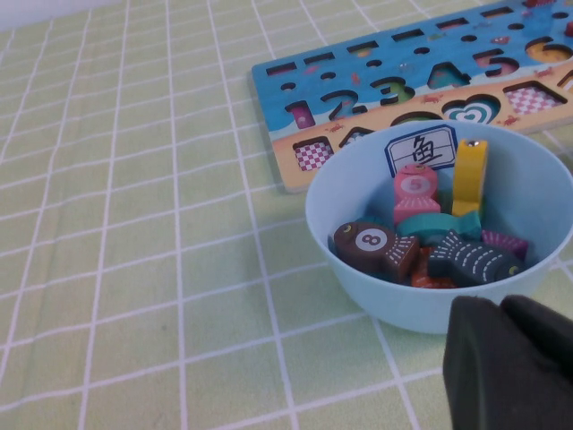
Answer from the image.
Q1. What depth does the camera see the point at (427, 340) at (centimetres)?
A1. The depth is 25.5 centimetres.

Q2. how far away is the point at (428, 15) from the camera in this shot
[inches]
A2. I'd say 19.9 inches.

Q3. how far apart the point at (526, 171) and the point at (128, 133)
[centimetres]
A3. My estimate is 31.0 centimetres.

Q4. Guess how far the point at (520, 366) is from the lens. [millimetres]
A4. The point at (520, 366) sits about 82 millimetres away.

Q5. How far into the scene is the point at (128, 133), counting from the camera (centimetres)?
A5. It's roughly 44.9 centimetres from the lens.

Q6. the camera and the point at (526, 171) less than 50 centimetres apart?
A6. yep

